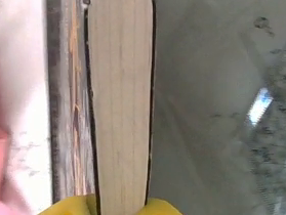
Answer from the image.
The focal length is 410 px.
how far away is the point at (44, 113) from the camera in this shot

about 9.6in

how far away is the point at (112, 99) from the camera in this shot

about 2.8in

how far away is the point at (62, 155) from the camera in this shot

about 9.5in

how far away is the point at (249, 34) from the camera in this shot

about 6.0in

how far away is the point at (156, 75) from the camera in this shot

about 7.2in

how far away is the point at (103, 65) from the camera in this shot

about 2.7in

